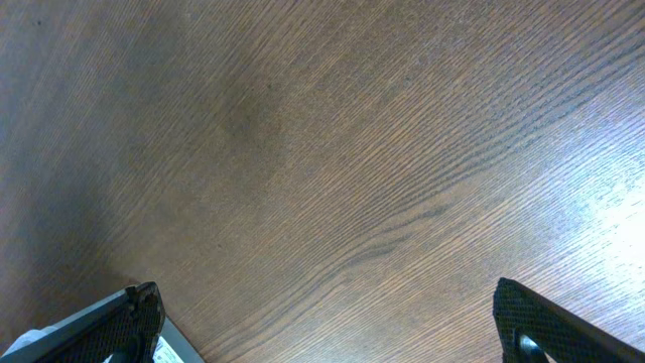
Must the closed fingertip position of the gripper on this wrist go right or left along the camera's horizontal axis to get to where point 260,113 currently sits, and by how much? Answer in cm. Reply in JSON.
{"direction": "left", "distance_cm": 4.8}

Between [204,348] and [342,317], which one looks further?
[204,348]

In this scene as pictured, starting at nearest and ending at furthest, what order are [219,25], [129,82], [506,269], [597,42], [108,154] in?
[597,42]
[506,269]
[219,25]
[129,82]
[108,154]

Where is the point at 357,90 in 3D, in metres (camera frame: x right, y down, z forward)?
(0.028, -0.067, 0.242)

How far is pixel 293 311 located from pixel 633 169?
269 mm

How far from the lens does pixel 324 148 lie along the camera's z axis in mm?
257

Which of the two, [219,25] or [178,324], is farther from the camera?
[178,324]

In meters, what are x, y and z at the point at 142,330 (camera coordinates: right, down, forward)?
(-0.046, 0.039, 0.085)

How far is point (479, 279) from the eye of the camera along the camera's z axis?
0.800 ft

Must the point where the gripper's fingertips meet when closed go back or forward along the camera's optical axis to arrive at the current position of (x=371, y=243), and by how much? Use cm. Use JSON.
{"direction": "forward", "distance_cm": 16.6}

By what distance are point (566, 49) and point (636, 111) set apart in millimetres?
56

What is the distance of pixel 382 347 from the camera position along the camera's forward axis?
0.276m

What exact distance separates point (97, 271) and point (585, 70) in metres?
0.465

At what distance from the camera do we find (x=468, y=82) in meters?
0.221

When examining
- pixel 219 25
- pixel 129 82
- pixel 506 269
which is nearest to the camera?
pixel 506 269

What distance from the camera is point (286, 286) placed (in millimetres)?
290

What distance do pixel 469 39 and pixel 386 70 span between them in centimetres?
5.6

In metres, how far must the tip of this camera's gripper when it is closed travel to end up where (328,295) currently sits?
0.197

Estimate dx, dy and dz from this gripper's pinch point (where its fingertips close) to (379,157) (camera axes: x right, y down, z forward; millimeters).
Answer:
(45, -52, 152)

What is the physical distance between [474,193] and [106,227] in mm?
349

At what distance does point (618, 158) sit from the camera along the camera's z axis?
20.6 cm

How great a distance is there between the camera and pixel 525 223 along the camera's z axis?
228 mm

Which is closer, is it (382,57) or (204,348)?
(382,57)

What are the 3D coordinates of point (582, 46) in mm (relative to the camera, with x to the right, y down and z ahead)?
(162, -82, 200)

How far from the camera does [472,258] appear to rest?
0.794ft

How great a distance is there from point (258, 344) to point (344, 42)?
0.910 feet

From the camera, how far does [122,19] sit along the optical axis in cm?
28.7
